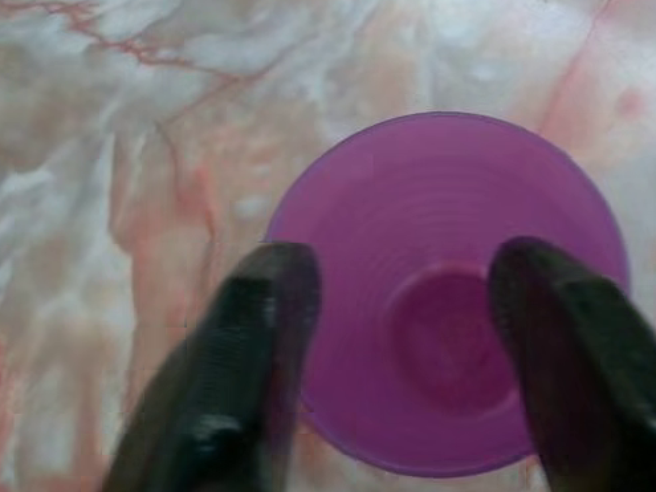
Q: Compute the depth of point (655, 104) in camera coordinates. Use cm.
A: 19.0
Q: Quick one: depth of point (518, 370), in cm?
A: 9.3
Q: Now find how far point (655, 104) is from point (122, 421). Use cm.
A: 23.5
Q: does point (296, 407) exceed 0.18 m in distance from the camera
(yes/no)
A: no
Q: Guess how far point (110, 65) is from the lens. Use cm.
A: 29.0
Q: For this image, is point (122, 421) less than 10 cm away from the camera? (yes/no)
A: no
